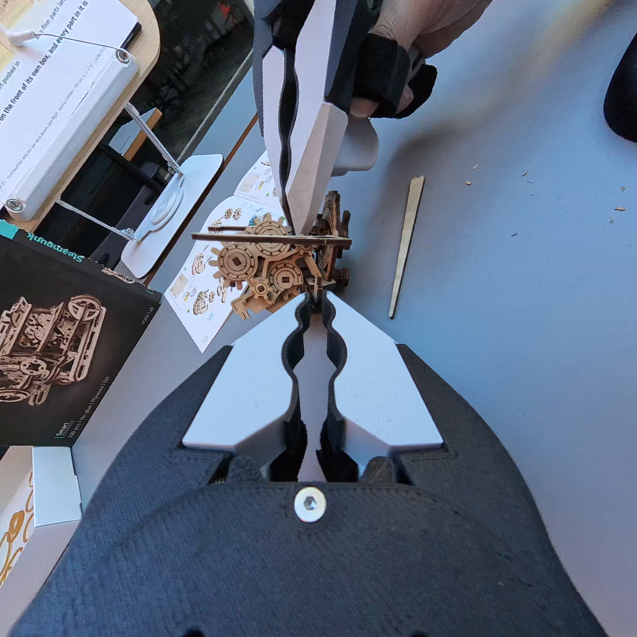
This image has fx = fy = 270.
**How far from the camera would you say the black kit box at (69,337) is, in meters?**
0.272 m

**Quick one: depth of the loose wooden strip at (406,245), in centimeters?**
16.9 cm

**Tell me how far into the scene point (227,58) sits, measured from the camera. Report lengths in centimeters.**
387.5 cm

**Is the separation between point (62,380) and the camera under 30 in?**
yes

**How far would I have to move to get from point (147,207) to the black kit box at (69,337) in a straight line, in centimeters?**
113.8 cm

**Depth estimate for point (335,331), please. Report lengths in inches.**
4.0 in

